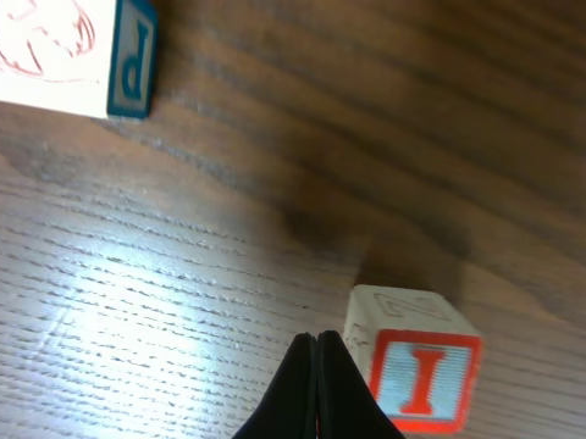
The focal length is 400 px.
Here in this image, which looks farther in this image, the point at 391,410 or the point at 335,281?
the point at 335,281

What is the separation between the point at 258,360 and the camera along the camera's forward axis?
0.433 feet

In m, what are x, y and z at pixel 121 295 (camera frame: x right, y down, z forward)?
(-0.053, 0.024, 0.125)

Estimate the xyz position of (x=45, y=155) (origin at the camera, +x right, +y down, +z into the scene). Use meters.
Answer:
(-0.070, -0.018, 0.115)

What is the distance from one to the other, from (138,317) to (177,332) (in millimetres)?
13

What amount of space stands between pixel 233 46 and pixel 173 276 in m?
0.071

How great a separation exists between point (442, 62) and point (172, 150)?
8.4 cm

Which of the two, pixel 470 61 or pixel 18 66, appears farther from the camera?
pixel 470 61

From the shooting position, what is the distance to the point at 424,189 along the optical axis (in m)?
0.124

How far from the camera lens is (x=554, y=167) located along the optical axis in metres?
0.125

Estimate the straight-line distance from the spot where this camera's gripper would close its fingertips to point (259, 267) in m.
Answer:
0.039

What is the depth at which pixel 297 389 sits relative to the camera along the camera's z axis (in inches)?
2.71

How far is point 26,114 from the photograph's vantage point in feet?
0.370

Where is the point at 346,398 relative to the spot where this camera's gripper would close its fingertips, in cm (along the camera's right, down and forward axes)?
(0.4, -0.6, -3.1)

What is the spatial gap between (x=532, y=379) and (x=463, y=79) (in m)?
0.110

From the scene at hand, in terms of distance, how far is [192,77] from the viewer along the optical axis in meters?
0.113

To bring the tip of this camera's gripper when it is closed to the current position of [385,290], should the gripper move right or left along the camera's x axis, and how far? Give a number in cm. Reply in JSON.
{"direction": "right", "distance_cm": 2.5}

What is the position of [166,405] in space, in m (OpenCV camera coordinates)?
(-0.042, 0.062, 0.134)

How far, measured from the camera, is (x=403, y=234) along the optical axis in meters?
0.126

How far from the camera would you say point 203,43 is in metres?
0.112

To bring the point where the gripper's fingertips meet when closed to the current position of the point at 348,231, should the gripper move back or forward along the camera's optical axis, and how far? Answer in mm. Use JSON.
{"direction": "forward", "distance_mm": 30}

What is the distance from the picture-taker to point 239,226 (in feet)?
0.403

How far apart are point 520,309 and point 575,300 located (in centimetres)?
2.1

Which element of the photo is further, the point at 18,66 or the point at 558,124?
the point at 558,124
